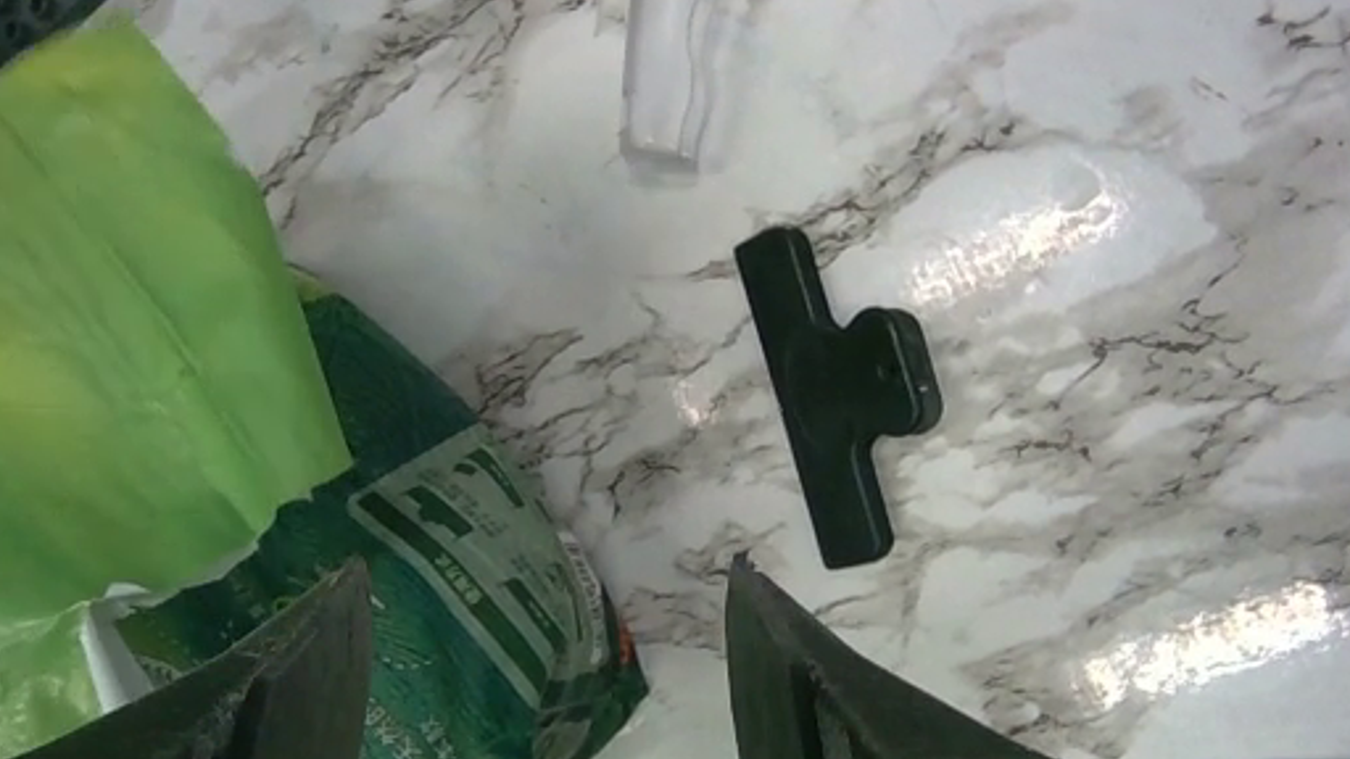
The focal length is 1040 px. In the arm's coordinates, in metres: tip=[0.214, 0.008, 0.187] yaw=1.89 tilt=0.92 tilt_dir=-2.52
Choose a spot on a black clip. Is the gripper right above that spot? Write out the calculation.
Black clip: at (855, 383)
Where the gripper would land: (783, 516)
Gap right in the image: about 0.024 m
Gap up in the image: about 0.038 m
Image right, in the arm's axes = (cos(yaw), sin(yaw)) = (cos(1.89), sin(1.89)) = (-0.314, 0.949)
Image up, in the arm's axes = (-sin(yaw), cos(yaw)) = (-0.949, -0.314)
Move = gap right * image right + gap up * image up = 0.024 * (-0.314, 0.949) + 0.038 * (-0.949, -0.314) = (-0.044, 0.011) m
New position = tip + move = (0.214, 0.008) + (-0.044, 0.011) = (0.170, 0.019) m
Distance to move = sqrt((-0.044)^2 + 0.011^2) = 0.045 m
Lined up (within 0.02 m)? 0.045 >= 0.02, so no
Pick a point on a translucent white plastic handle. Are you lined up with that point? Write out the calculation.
Translucent white plastic handle: at (668, 88)
Where the gripper would land: (783, 516)
Gap right in the image: about -0.026 m
Gap up in the image: about 0.123 m
Image right, in the arm's axes = (cos(yaw), sin(yaw)) = (cos(1.89), sin(1.89)) = (-0.314, 0.949)
Image up, in the arm's axes = (-sin(yaw), cos(yaw)) = (-0.949, -0.314)
Move = gap right * image right + gap up * image up = -0.026 * (-0.314, 0.949) + 0.123 * (-0.949, -0.314) = (-0.109, -0.063) m
New position = tip + move = (0.214, 0.008) + (-0.109, -0.063) = (0.105, -0.055) m
Distance to move = sqrt((-0.109)^2 + (-0.063)^2) = 0.126 m
Lined up (within 0.02 m)? 0.126 >= 0.02, so no
